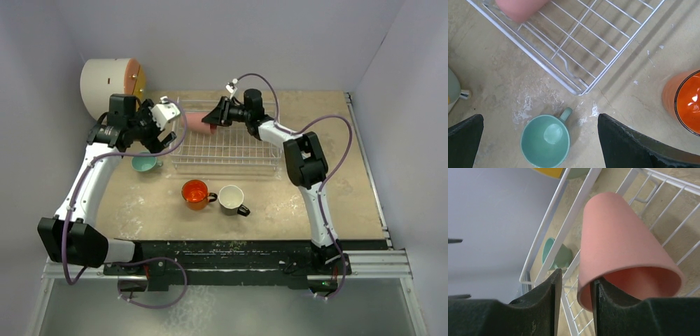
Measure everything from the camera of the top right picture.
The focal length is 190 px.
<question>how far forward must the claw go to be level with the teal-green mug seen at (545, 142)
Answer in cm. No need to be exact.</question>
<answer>approx. 9 centimetres</answer>
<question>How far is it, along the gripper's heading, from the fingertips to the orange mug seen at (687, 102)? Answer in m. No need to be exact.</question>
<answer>approx. 0.10 metres</answer>
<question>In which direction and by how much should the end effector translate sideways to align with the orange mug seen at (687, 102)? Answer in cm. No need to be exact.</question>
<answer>right: 23 centimetres</answer>
